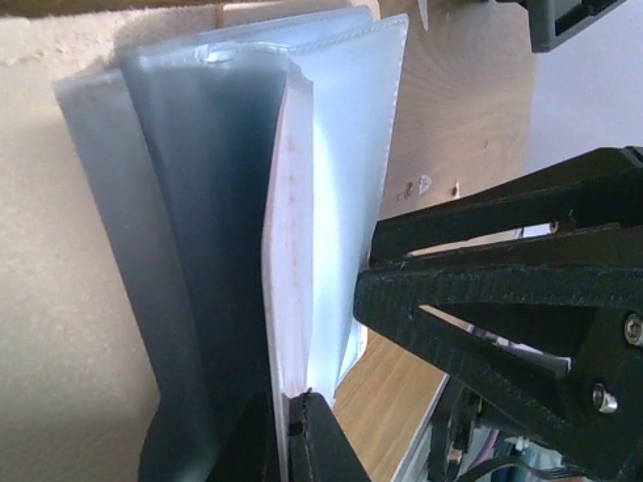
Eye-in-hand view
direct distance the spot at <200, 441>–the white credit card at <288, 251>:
39mm
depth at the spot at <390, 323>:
135mm
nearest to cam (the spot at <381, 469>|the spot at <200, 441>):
the spot at <200, 441>
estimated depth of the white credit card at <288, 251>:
88mm
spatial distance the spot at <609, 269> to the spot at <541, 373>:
43mm
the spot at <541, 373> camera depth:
141mm
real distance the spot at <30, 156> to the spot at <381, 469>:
212mm
